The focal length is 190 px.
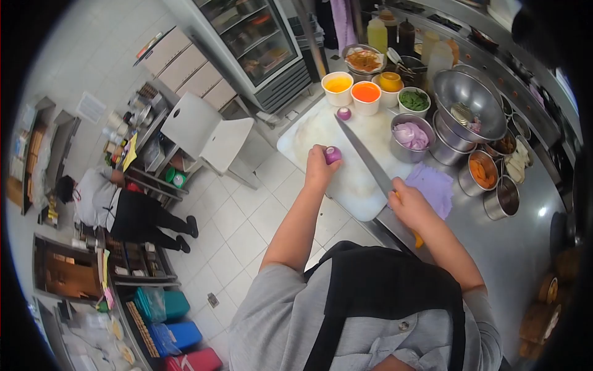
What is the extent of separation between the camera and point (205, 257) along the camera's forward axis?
1575mm

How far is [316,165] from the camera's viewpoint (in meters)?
0.463

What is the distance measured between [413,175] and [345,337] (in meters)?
0.456

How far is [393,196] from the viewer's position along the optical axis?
1.200 ft

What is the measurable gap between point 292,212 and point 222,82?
130.0 centimetres

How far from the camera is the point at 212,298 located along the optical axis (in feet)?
4.659

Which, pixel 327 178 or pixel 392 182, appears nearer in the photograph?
pixel 392 182

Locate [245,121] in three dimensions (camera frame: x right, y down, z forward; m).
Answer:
(-0.372, -0.508, 1.255)

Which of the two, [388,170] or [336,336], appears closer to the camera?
[336,336]

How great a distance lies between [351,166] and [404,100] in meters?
0.278

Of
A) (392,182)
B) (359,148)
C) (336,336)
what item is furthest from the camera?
(359,148)

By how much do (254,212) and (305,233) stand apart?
119.1cm

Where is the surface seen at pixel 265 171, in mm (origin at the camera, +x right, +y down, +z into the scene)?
(-298, -185, 1692)

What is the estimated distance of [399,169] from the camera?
46.9cm

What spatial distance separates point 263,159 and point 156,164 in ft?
3.460

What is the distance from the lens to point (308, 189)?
44.1cm

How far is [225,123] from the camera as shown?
1356 millimetres

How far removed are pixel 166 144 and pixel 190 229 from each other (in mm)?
879

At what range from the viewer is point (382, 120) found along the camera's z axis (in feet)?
1.702

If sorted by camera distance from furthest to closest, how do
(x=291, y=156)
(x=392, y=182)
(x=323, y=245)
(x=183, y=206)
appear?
(x=183, y=206) > (x=323, y=245) > (x=291, y=156) > (x=392, y=182)

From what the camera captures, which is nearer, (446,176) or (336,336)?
(336,336)

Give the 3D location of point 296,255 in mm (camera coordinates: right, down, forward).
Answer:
(-3, 135, 395)

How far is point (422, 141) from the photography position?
0.417 m
